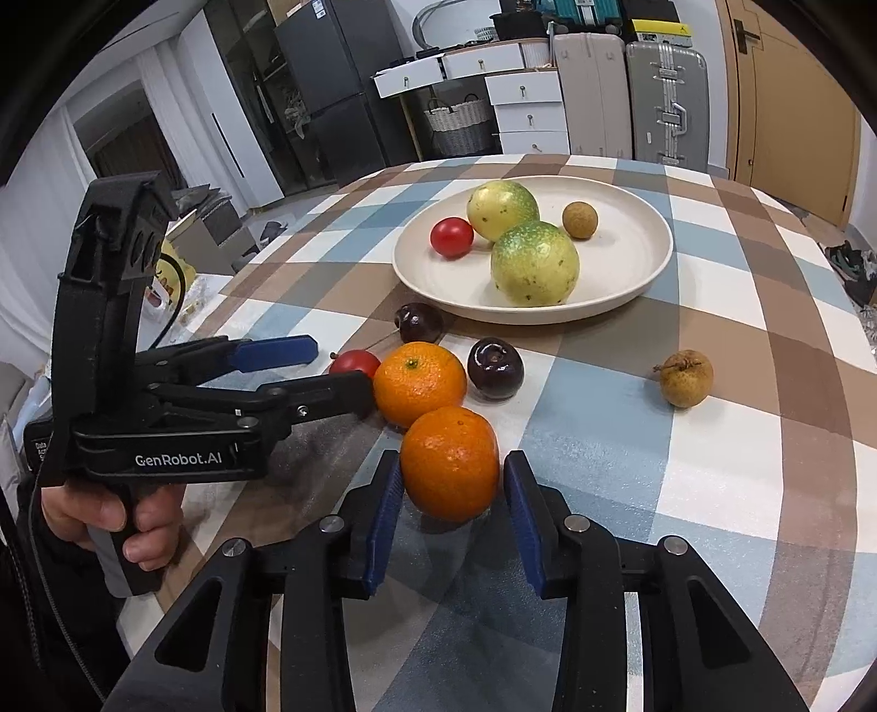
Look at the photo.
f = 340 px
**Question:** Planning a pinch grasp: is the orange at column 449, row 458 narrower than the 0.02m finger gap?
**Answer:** no

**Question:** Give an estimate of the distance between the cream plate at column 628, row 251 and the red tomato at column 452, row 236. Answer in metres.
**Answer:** 0.127m

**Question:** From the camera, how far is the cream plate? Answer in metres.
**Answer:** 0.204m

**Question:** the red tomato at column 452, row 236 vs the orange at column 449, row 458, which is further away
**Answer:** the red tomato

